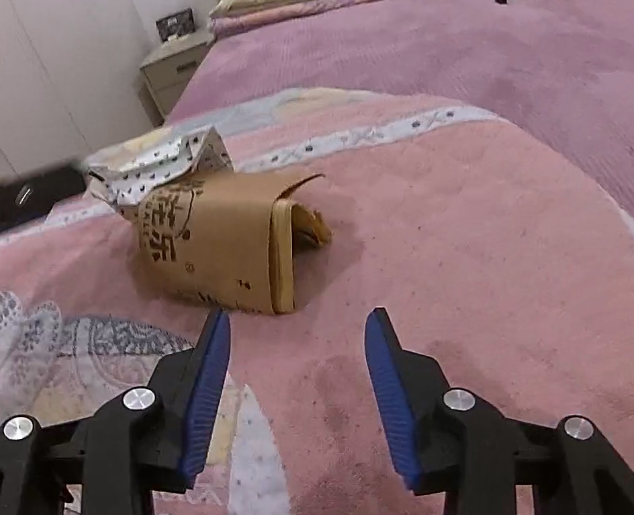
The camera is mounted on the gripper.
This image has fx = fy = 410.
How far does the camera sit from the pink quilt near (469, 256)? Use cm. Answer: Roughly 17.0 cm from the viewpoint.
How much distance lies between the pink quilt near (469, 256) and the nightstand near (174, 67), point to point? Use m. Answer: My estimate is 2.008 m.
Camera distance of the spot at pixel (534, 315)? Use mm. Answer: 144 mm.
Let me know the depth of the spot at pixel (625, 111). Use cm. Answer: The depth is 48.6 cm.
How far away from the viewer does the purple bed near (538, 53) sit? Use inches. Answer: 26.4 in from the camera.
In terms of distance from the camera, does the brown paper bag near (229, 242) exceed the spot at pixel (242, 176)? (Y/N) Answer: N
